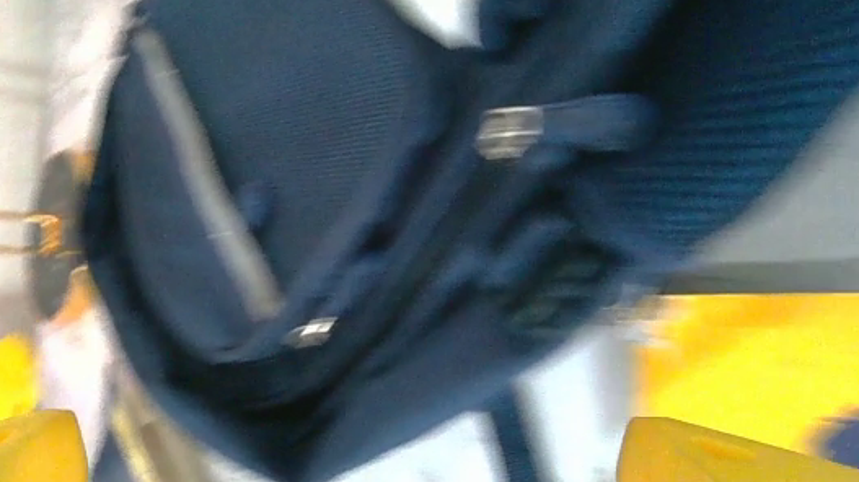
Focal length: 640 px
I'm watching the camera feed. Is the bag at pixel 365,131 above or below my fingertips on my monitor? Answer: Above
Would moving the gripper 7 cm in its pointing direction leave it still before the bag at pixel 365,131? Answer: Yes
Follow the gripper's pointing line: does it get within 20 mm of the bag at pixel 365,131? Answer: Yes
